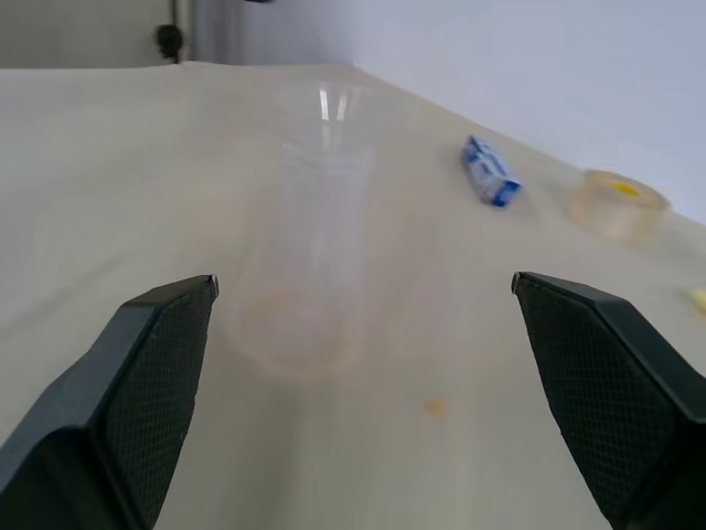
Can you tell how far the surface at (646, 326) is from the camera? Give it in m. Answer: 0.069 m
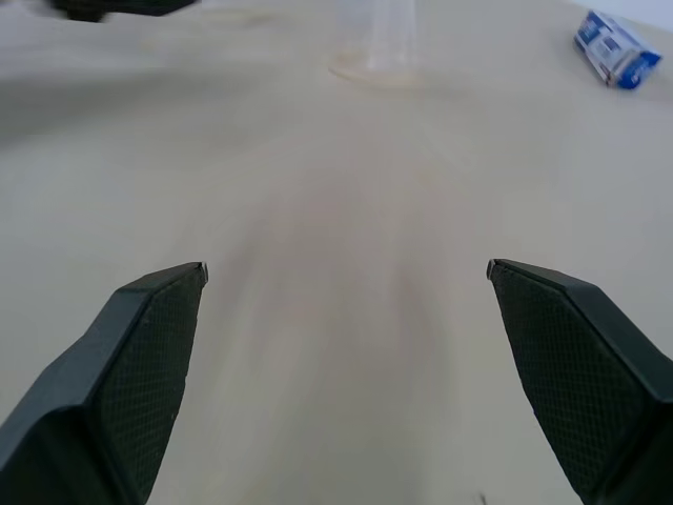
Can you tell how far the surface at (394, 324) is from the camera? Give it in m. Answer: 0.177 m
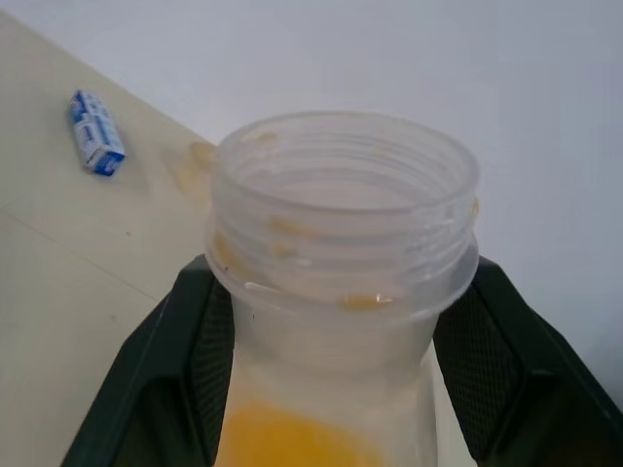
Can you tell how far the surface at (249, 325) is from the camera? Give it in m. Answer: 0.074 m
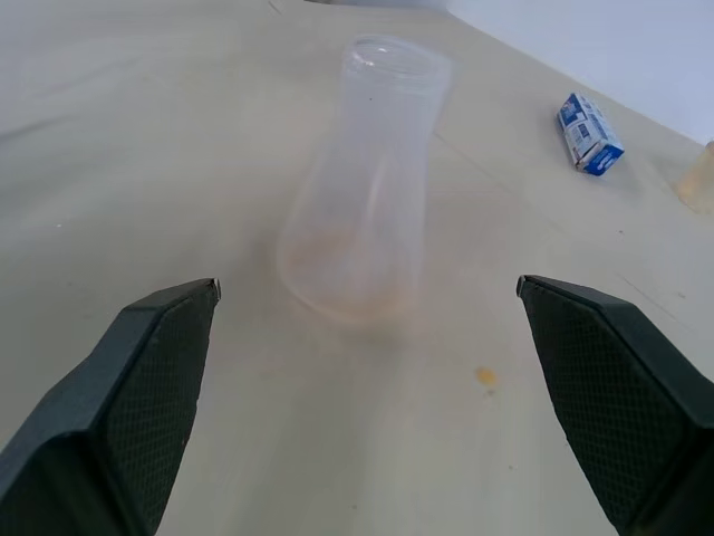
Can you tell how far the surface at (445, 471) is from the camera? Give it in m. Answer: 0.193 m
